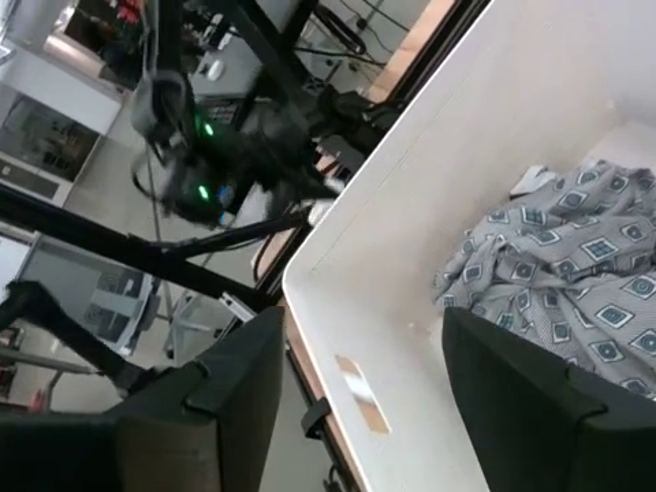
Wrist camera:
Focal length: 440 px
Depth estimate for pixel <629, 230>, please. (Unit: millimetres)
Roughly 341 millimetres.
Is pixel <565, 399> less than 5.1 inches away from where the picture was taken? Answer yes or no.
Yes.
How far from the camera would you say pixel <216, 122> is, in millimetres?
Roughly 543 millimetres.
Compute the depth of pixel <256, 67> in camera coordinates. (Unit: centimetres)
Roughly 106.5 centimetres.
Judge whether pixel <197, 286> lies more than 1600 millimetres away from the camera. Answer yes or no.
No.
